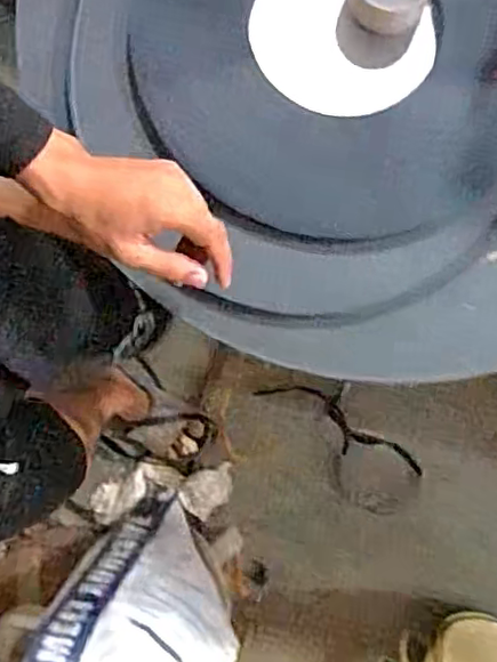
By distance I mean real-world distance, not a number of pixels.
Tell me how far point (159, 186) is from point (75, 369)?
1048 mm

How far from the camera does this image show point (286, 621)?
1.53 m

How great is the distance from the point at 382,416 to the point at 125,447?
0.56 meters

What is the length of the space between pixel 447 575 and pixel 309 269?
1.06 meters

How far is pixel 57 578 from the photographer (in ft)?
4.97

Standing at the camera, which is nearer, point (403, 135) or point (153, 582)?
point (403, 135)

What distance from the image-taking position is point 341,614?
1524 millimetres

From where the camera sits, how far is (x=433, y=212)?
2.223 feet

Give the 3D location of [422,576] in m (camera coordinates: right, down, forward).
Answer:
(0.367, 0.504, 1.521)

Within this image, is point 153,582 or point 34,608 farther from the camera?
point 34,608

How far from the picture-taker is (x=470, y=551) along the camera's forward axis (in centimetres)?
150.9

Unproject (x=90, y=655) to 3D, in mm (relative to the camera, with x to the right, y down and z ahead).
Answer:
(-244, 497, 1175)

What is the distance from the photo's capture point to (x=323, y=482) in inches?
61.62

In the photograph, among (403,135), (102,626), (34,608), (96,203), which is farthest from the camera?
(34,608)

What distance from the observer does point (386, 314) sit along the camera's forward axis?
2.195 feet

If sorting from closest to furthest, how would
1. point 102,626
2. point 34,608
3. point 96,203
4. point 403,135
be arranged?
point 96,203 < point 403,135 < point 102,626 < point 34,608

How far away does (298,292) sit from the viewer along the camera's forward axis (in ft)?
2.22

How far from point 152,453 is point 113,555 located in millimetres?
233

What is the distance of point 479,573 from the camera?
1.50m

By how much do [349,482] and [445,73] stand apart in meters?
1.05

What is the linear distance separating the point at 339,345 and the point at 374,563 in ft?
3.30

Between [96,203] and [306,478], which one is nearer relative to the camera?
[96,203]

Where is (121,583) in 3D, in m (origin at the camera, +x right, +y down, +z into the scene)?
(-0.221, 0.434, 1.303)
